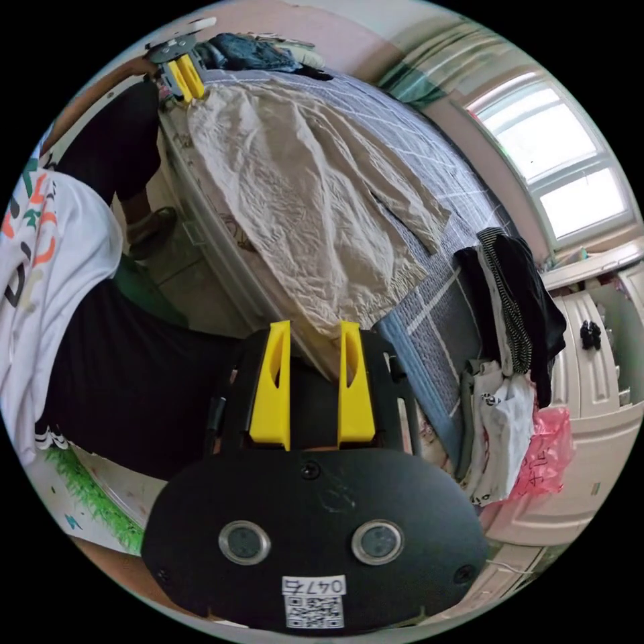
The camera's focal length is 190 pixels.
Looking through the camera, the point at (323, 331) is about 7.4 inches away.
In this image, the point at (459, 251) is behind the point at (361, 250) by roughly 5.6 inches.
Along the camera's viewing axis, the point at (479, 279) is 13.1 inches out.
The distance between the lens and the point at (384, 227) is 9.7 inches.
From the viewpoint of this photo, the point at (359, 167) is 10.2 inches away.
